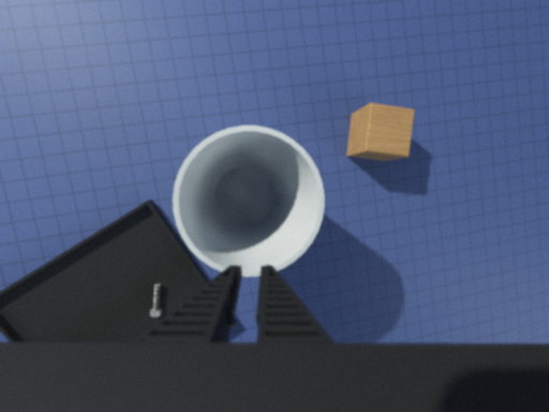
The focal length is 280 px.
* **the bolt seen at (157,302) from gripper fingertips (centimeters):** 19
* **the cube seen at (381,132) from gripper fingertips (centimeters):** 19
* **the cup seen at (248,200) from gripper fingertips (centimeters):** 17
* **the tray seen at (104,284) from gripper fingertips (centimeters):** 22
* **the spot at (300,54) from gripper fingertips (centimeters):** 24
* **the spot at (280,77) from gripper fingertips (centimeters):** 22
